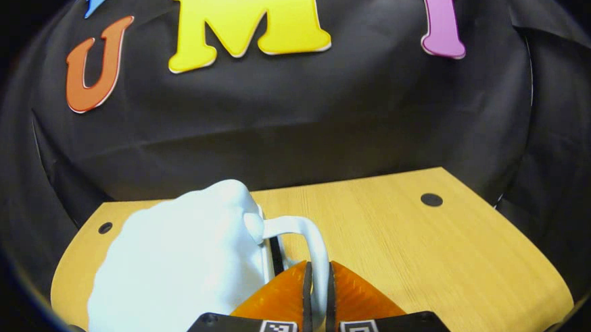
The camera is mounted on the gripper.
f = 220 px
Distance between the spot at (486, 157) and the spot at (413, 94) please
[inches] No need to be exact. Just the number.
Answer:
14
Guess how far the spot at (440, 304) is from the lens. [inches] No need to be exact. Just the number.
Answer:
6
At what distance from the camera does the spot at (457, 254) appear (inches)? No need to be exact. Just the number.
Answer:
9
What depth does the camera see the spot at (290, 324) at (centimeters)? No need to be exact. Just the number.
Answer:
6
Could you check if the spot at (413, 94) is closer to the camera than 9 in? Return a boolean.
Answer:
False
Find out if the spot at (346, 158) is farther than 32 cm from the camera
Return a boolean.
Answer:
True
